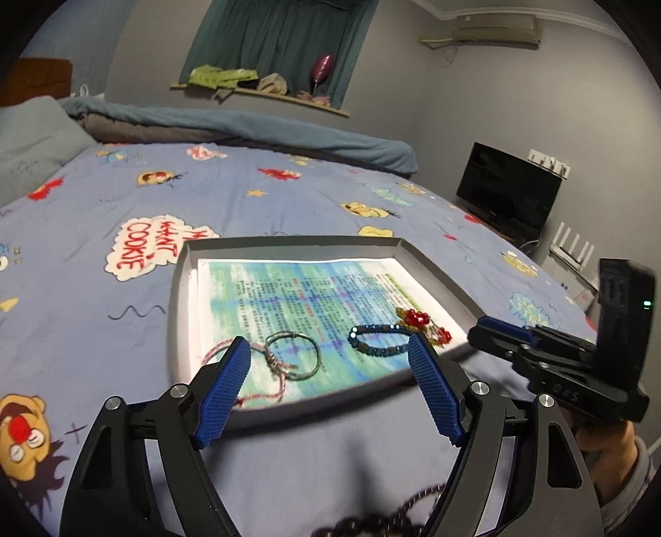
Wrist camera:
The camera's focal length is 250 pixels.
> Give the depth of the point at [505, 134] relative to the camera.
53.3 inches
> Give the depth of the point at [404, 217] relative to the camera.
23.9 inches
> Give the depth of the point at [461, 414] relative to the camera.
2.5 inches
> Give the depth of the point at [322, 342] relative to the camera.
8.5 inches
> Give the depth of the point at [196, 131] relative to the camera.
31.6 inches
> Give the depth of the point at [136, 301] relative to the camera.
7.3 inches
> Check whether the distance from the camera to the point at [402, 139] exceeds 54 inches. Return a boolean.
true
